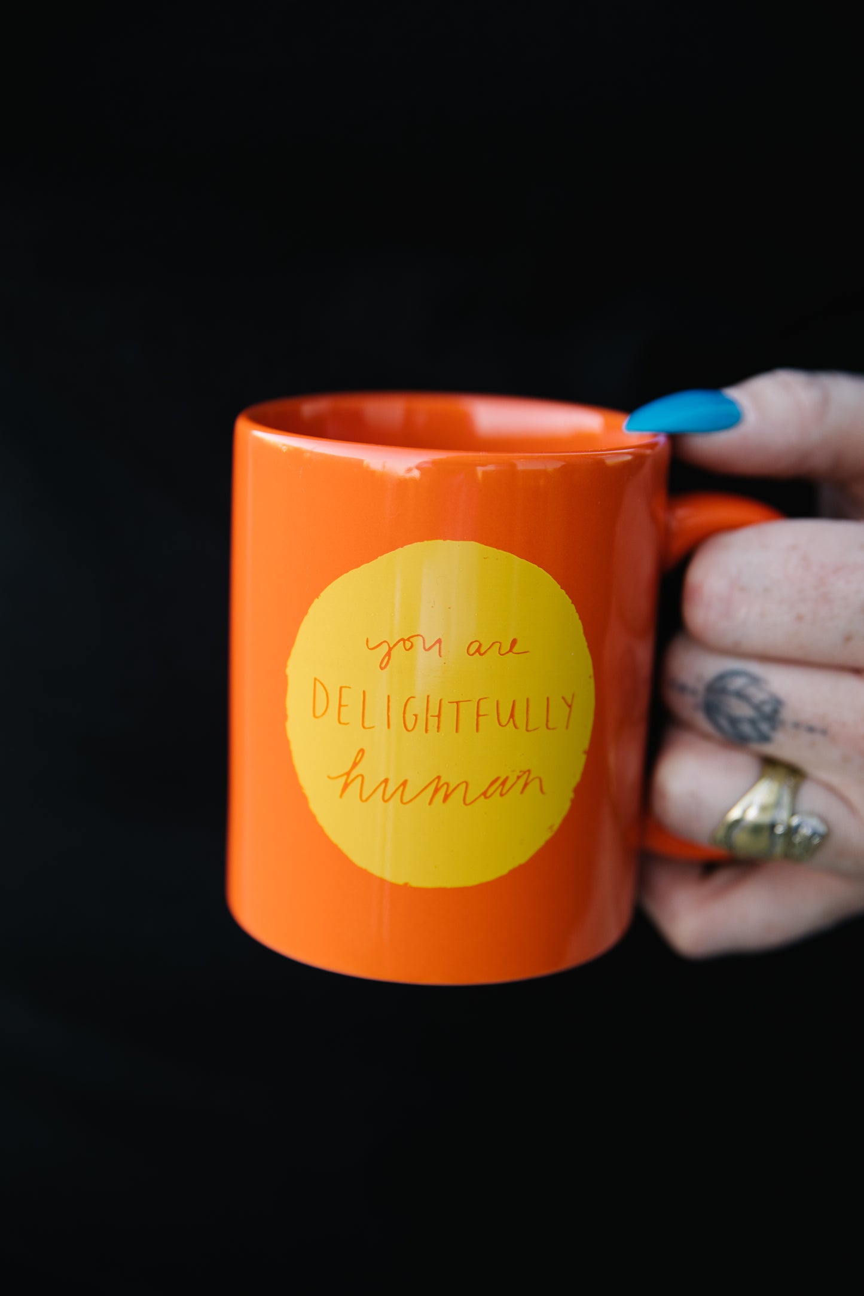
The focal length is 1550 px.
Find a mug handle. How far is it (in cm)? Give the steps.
Location: (675, 549)
Edge pixels: (672, 857), (709, 491)
Size in the image = √((709 - 672)² + (857 - 491)²) = 368 px
Physical size ≈ 7.0 cm
Depth = focal length × physical size / size in the image = 1550 × 7.0 / 368 = 29.5 cm
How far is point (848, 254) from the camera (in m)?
0.31
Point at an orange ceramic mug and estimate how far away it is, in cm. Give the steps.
Location: (446, 678)
Edge pixels: (415, 978), (477, 398)
Size in the image = √((477 - 415)² + (978 - 398)²) = 583 px
Physical size ≈ 10.1 cm
Depth = focal length × physical size / size in the image = 1550 × 10.1 / 583 = 26.9 cm
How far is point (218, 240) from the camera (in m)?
0.31
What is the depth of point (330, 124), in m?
0.30
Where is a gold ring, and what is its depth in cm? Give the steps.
Location: (771, 819)
Edge pixels: (723, 849), (803, 776)
Size in the image = √((803 - 723)² + (849 - 776)²) = 108 px
Physical size ≈ 2.1 cm
Depth = focal length × physical size / size in the image = 1550 × 2.1 / 108 = 30.1 cm
